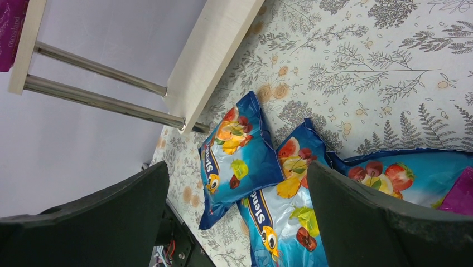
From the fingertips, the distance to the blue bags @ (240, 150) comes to 10.3 inches.
